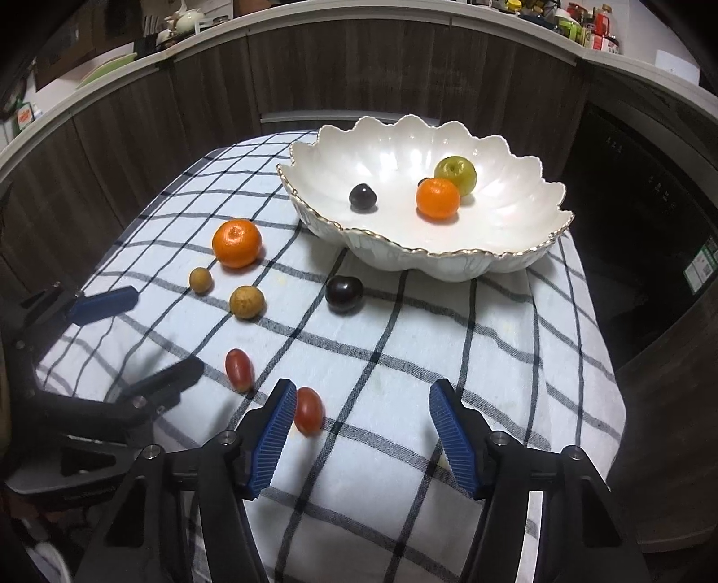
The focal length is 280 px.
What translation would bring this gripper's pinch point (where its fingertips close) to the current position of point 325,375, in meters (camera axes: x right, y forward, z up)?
(-0.026, 0.048, -0.007)

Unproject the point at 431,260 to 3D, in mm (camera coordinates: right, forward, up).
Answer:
(42, 162, 29)

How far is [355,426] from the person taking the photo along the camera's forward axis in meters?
0.157

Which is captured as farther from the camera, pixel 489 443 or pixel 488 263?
pixel 488 263

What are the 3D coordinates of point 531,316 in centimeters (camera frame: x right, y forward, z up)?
(13.1, 18.7, -0.6)

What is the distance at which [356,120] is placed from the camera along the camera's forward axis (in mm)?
693

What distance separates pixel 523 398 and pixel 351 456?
0.119 metres

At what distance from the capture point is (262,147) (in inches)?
15.63

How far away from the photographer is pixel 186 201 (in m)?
0.310

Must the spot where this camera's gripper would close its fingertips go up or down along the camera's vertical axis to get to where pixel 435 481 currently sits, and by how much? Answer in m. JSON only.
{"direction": "down", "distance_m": 0.064}

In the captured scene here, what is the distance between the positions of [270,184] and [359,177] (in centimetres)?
11.8

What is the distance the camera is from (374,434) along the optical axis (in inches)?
6.06

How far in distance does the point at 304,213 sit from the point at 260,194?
167 millimetres

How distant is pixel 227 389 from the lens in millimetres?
169

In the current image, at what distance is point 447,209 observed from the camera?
243 mm

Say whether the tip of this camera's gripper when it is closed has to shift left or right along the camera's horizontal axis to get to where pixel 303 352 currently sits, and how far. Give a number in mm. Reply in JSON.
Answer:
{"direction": "left", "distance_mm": 43}

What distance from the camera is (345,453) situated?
14.7cm

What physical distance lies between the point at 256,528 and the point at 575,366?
9.77 inches

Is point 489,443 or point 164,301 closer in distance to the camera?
point 489,443

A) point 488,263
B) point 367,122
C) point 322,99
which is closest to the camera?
point 488,263

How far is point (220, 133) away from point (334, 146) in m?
0.843

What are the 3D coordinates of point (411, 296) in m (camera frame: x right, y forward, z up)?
(0.038, 0.216, 0.010)

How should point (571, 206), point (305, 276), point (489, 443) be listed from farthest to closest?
point (571, 206)
point (305, 276)
point (489, 443)

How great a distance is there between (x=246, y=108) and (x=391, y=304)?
3.071 ft

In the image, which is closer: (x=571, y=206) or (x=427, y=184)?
(x=427, y=184)

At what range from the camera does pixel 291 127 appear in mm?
750

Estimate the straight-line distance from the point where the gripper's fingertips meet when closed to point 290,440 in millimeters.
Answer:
67
